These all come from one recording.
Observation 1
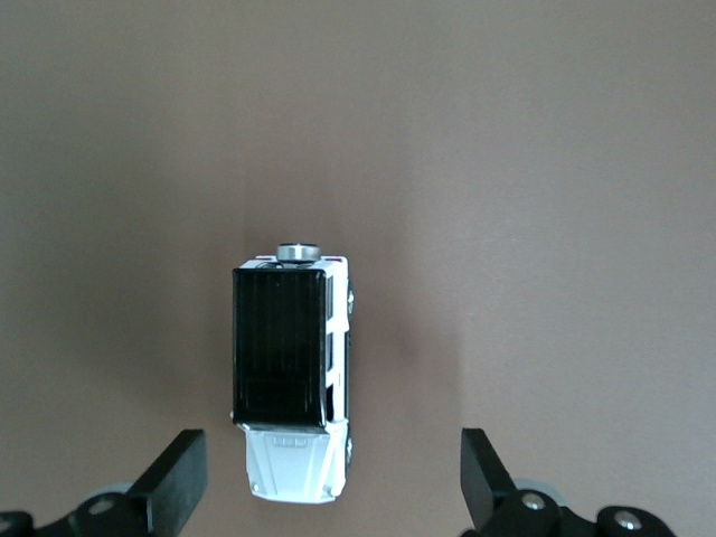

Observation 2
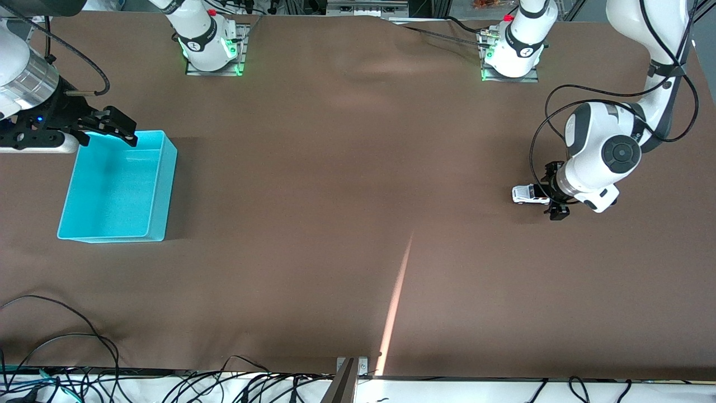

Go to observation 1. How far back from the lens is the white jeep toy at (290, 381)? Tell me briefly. Maybe 0.191 meters.
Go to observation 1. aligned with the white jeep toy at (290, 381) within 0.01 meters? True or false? False.
